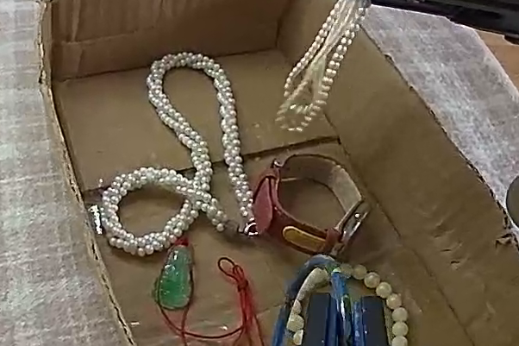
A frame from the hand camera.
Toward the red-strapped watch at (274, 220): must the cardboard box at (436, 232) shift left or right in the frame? left
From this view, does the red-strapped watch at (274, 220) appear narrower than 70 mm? yes
